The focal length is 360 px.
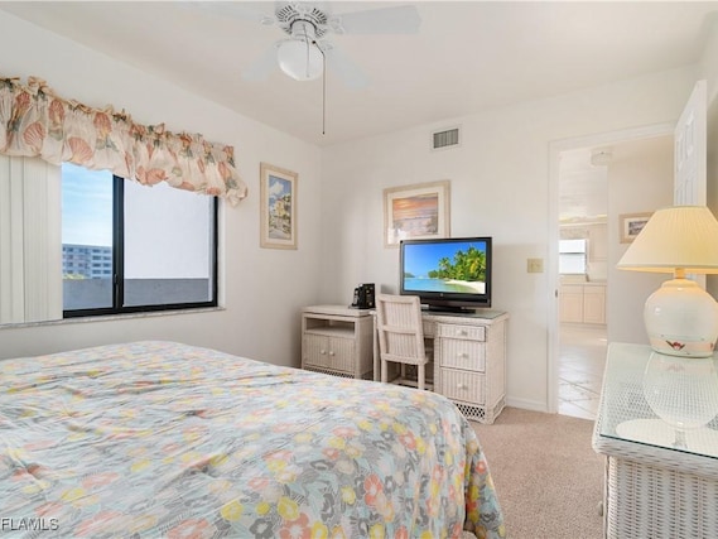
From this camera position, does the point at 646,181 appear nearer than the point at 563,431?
No

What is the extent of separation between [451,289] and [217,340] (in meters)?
2.00

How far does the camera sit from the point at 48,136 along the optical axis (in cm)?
213

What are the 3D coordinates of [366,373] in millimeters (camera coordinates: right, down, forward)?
(76, 957, 3375)

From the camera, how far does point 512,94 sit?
2.85 m

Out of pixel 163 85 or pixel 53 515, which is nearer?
pixel 53 515

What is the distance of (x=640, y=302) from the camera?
3.88 m

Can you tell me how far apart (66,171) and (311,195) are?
214 cm

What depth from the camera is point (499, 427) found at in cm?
263

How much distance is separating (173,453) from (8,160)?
84.2 inches

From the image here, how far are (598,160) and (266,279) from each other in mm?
3628

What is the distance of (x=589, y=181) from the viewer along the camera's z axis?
504cm

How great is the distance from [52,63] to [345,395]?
8.55 ft

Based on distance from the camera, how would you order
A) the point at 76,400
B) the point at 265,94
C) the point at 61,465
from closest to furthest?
the point at 61,465 → the point at 76,400 → the point at 265,94

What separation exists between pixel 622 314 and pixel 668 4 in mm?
3165

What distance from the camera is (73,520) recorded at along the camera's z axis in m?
0.63

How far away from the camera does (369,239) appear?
3835mm

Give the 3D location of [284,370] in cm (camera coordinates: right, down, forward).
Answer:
(-31, 43, 156)

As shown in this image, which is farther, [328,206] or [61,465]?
[328,206]

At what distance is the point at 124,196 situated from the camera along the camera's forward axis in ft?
8.74

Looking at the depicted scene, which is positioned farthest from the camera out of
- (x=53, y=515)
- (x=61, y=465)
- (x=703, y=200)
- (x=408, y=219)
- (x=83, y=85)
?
(x=408, y=219)

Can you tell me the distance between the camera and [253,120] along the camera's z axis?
134 inches

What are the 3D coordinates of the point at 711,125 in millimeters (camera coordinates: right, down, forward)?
(1956, -798, 1939)
